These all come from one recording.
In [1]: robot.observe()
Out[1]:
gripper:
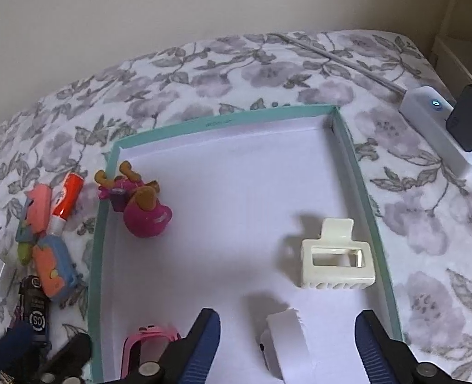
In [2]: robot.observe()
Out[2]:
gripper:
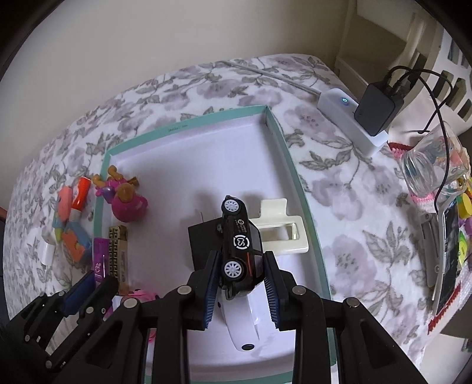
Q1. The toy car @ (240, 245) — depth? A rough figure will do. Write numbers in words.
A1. Eleven centimetres.

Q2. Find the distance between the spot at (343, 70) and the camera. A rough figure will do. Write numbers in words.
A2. Thirty-one centimetres.

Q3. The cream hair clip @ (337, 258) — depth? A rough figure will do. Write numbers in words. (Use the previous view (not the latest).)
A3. Nineteen centimetres.

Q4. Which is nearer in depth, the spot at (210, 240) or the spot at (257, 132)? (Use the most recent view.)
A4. The spot at (210, 240).

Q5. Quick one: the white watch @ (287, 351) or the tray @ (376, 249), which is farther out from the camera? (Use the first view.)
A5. The tray.

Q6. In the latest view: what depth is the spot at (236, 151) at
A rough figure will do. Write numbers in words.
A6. Twenty-one centimetres.

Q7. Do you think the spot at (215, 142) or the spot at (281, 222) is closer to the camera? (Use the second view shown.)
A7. The spot at (281, 222).

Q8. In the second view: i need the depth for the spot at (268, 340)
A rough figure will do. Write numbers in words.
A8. Fourteen centimetres.

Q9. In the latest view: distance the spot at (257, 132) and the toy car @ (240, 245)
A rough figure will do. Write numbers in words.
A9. Sixteen centimetres.

